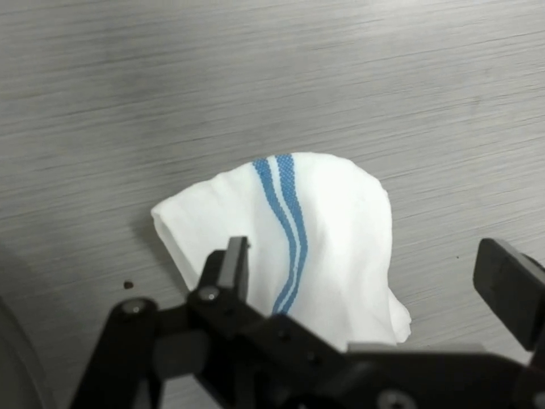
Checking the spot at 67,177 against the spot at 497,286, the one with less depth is the spot at 497,286.
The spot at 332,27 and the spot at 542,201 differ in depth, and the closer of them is the spot at 332,27.
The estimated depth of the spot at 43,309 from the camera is 0.26 m.
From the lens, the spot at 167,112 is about 0.26 m away.
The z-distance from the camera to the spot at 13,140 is 0.25 m.
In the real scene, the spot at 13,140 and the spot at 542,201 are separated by 0.38 m, point to point.
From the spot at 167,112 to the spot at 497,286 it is 0.20 m.
